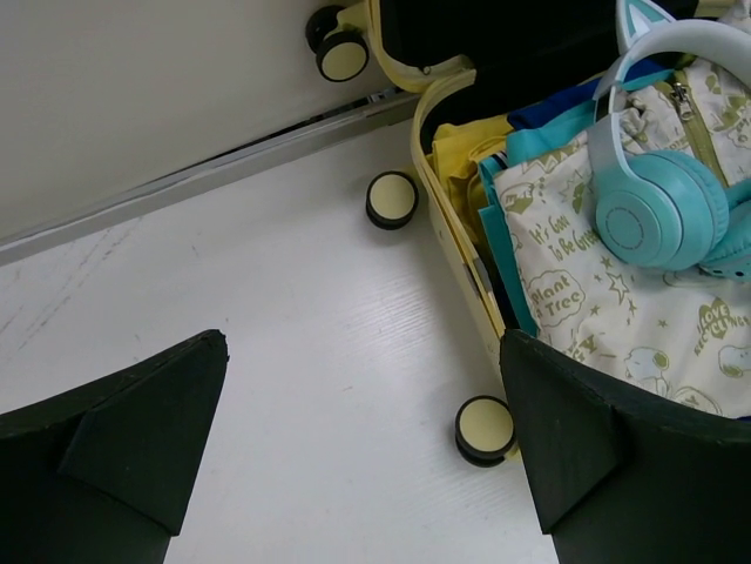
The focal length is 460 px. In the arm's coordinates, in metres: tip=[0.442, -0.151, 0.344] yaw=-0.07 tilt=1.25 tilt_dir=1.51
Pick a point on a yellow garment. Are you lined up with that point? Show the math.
Yellow garment: pixel (459, 159)
Going straight down, the gripper lands at: (378, 422)
Gap right in the picture ≈ 0.078 m
Gap up in the picture ≈ 0.223 m
Picture right, in the arm's axes = (cos(yaw), sin(yaw)) = (cos(-0.07), sin(-0.07)) = (0.998, -0.070)
Picture up, in the arm's axes = (-sin(yaw), cos(yaw)) = (0.070, 0.998)
Move = gap right · picture right + gap up · picture up = 0.078 · (0.998, -0.070) + 0.223 · (0.070, 0.998) = (0.093, 0.217) m
Target = tip + move = (0.442, -0.151) + (0.093, 0.217) = (0.535, 0.066) m
Distance to move = √(0.093² + 0.217²) = 0.236 m
Lined up (within 0.02 m)? 0.236 ≥ 0.02, so no
